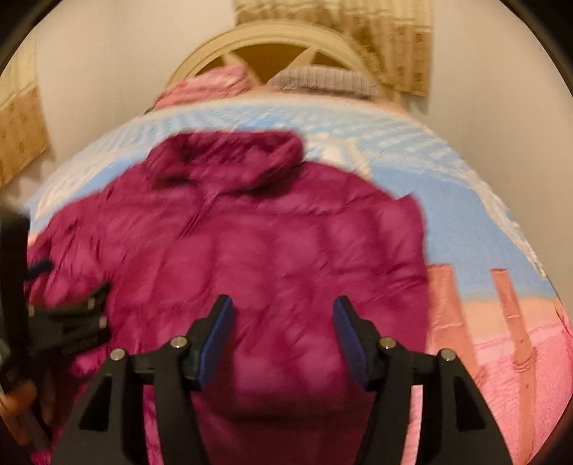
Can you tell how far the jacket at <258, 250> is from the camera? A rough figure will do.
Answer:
~0.18m
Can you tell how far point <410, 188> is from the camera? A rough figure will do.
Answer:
~0.29m
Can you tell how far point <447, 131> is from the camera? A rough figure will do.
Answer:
~1.16m
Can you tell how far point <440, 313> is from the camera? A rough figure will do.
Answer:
~0.15m
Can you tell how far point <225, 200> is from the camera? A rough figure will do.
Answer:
~0.24m
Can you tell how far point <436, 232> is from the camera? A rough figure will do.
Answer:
~0.22m
